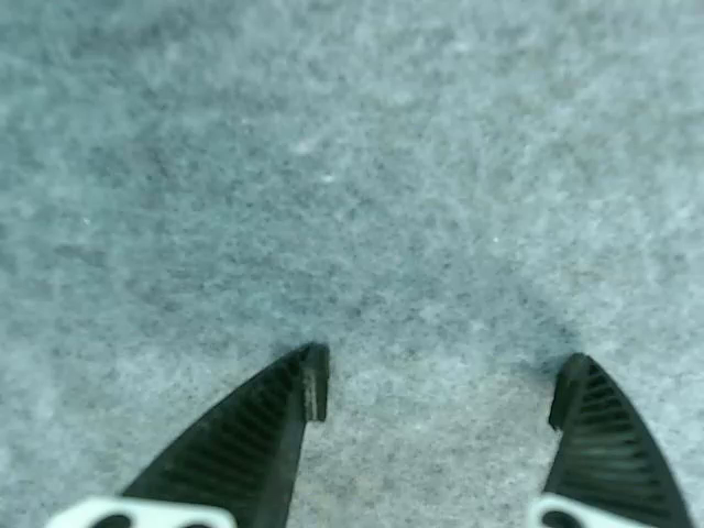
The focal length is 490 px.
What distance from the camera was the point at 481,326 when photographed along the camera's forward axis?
4.41 inches

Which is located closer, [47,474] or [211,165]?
[211,165]

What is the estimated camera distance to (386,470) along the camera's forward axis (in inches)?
4.99

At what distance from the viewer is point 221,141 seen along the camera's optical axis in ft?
0.323

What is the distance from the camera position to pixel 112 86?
0.095 m

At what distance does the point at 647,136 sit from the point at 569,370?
0.165 ft

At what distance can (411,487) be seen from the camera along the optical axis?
0.129 meters

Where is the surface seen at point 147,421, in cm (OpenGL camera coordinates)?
(-5.3, -3.8, -12.2)

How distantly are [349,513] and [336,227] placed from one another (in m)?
0.079

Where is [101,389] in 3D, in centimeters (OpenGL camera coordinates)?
(-6.2, -3.0, -11.8)

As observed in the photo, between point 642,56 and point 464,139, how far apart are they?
1.40 inches

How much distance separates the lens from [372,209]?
0.103 metres

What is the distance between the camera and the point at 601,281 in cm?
10.8

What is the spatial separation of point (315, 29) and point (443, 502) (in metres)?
0.116

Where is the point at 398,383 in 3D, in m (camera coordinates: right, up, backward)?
(0.008, -0.028, -0.118)

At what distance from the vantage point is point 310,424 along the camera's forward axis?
122 millimetres

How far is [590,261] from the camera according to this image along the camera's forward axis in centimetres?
10.7

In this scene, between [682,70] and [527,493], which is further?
[527,493]

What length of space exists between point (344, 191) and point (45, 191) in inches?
2.42

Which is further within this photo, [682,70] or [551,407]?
[551,407]
